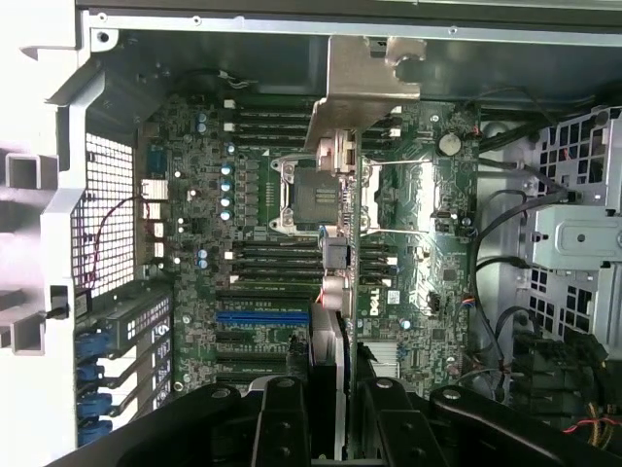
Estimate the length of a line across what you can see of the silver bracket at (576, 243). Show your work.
Actual size ≈ 4.8 cm
Edges: (576, 205), (576, 269)
Size in the image = 269 − 205 = 64 px
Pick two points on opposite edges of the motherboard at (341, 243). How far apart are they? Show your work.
Actual size ≈ 28.8 cm
Edges: (162, 242), (468, 245)
Size in the image = √((468 − 162)² + (245 − 242)²) = 306 px
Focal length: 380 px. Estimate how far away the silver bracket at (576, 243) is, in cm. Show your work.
Depth = focal length × actual size ÷ size in the image = 380 × 4.8 ÷ 64 = 28.5 cm
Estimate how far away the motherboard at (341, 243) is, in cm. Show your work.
Depth = focal length × actual size ÷ size in the image = 380 × 28.8 ÷ 306 = 35.8 cm
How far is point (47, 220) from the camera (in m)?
0.208
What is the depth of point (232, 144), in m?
0.348
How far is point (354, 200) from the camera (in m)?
0.127
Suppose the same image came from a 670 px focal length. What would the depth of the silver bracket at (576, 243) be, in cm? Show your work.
Depth = focal length × actual size ÷ size in the image = 670 × 4.8 ÷ 64 = 50.2 cm
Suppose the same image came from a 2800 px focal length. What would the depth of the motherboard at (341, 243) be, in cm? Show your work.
Depth = focal length × actual size ÷ size in the image = 2800 × 28.8 ÷ 306 = 263.5 cm
